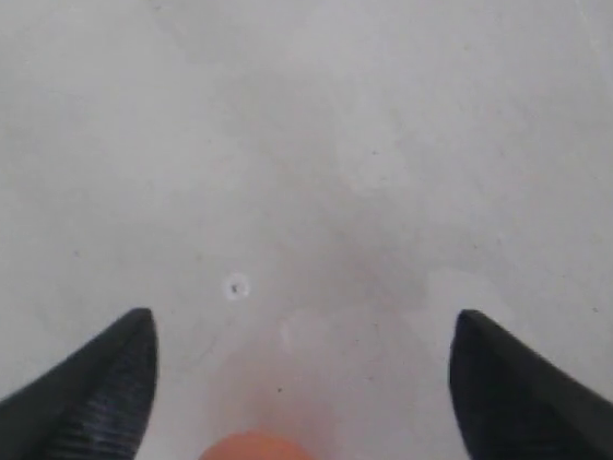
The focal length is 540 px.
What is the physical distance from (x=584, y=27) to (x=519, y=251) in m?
0.06

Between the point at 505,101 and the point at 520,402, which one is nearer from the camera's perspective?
the point at 520,402

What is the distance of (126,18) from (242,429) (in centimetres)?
12.0

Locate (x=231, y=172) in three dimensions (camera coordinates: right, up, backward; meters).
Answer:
(-0.021, 0.016, -0.147)

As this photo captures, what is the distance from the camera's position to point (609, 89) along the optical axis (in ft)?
0.47

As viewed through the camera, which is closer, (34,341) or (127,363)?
(127,363)

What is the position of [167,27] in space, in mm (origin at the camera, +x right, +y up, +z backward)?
(-36, 53, -140)

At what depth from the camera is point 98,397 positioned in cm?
9.1

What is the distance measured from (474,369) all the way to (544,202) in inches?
2.48

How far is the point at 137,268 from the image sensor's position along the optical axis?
0.15 meters

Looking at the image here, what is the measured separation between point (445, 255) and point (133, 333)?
87mm

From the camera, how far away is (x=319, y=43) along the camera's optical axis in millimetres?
141

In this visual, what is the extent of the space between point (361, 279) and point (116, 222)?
7.0cm

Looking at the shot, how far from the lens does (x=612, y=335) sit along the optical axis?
15.6cm

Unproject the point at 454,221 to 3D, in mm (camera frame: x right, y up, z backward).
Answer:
(41, 2, -150)

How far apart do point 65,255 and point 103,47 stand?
5.8 cm

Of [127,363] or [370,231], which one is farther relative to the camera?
[370,231]

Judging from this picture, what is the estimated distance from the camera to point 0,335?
157 mm

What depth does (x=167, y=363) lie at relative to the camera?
0.521 feet

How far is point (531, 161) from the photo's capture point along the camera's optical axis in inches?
5.76

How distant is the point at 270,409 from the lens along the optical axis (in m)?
0.16
